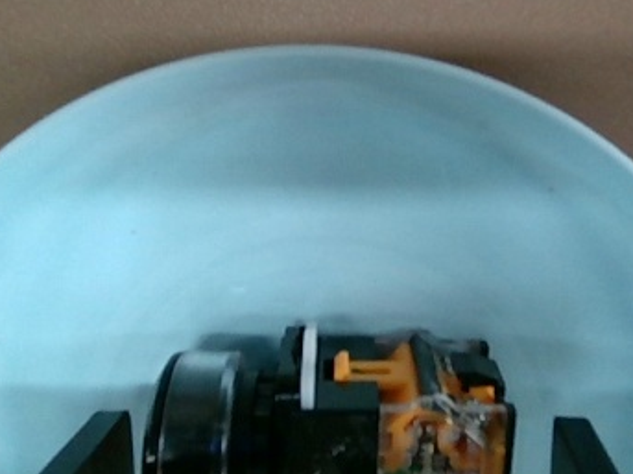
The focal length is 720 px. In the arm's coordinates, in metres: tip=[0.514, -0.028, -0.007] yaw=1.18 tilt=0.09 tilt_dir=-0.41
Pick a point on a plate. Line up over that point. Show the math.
Plate: at (253, 190)
Where the gripper would land: (348, 434)
Error right in the picture ~ -0.017 m
Error up in the picture ~ 0.060 m
Picture right, in the arm's axes = (cos(yaw), sin(yaw)) = (cos(1.18), sin(1.18)) = (0.381, 0.925)
Picture up, in the arm's axes = (-sin(yaw), cos(yaw)) = (-0.925, 0.381)
Move = error right * picture right + error up * picture up = -0.017 * (0.381, 0.925) + 0.060 * (-0.925, 0.381) = (-0.062, 0.007) m
Goal = tip + move = (0.514, -0.028) + (-0.062, 0.007) = (0.452, -0.021) m
Length of the move = sqrt((-0.062)**2 + 0.007**2) = 0.062 m
Lined up already (within 0.02 m)? 0.062 >= 0.02, so no
